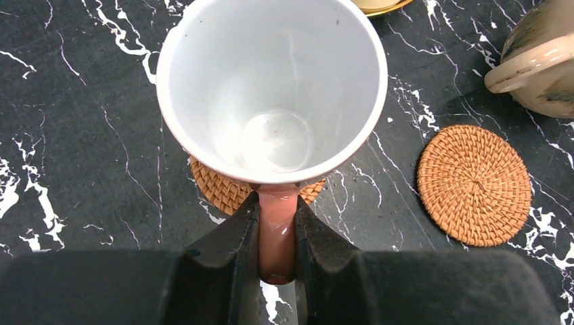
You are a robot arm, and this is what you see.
**Pulling the woven coaster at (473, 179) to centre it in the picture: is the leading edge its right or left side?
1: right 2: left**
2

**Suppose the woven coaster at (473, 179) gets flicked horizontally so it leaves the picture as soon as possible. Does it go right or left?
1: left 2: right**
2

